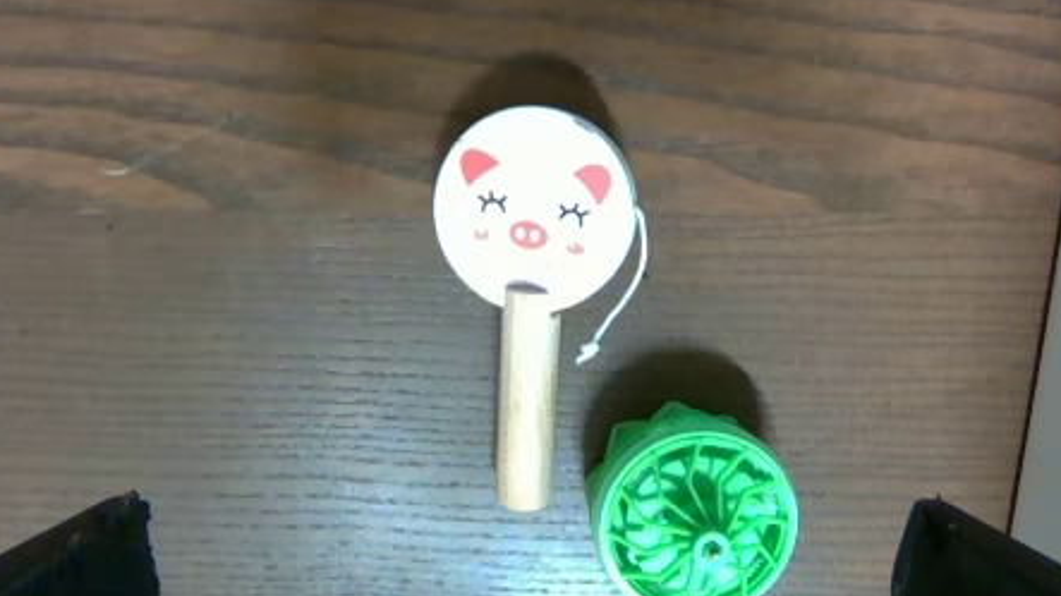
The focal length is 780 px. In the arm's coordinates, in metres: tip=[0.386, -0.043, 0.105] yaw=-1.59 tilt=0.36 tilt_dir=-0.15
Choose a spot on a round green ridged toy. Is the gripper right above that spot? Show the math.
Round green ridged toy: at (690, 494)
Where the gripper would land: (489, 348)
Offset right in the picture ~ 0.049 m
Offset up in the picture ~ -0.031 m
Picture right, in the arm's axes = (cos(yaw), sin(yaw)) = (cos(-1.59), sin(-1.59)) = (-0.019, -1.000)
Picture up, in the arm's axes = (-sin(yaw), cos(yaw)) = (1.000, -0.019)
Move = offset right * picture right + offset up * picture up = 0.049 * (-0.019, -1.000) + (-0.031) * (1.000, -0.019) = (-0.032, -0.048) m
Target = tip + move = (0.386, -0.043) + (-0.032, -0.048) = (0.354, -0.091) m
Distance to move = sqrt((-0.032)**2 + (-0.048)**2) = 0.058 m
Lined up (within 0.02 m)? 0.058 >= 0.02, so no
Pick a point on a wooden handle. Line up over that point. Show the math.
Wooden handle: at (532, 324)
Where the gripper would land: (489, 348)
Offset right in the picture ~ 0.010 m
Offset up in the picture ~ 0.010 m
Picture right, in the arm's axes = (cos(yaw), sin(yaw)) = (cos(-1.59), sin(-1.59)) = (-0.019, -1.000)
Picture up, in the arm's axes = (-sin(yaw), cos(yaw)) = (1.000, -0.019)
Move = offset right * picture right + offset up * picture up = 0.010 * (-0.019, -1.000) + 0.010 * (1.000, -0.019) = (0.010, -0.010) m
Target = tip + move = (0.386, -0.043) + (0.010, -0.010) = (0.396, -0.053) m
Distance to move = sqrt(0.010**2 + (-0.010)**2) = 0.014 m
Lined up already (within 0.02 m)? 0.014 < 0.02, so yes
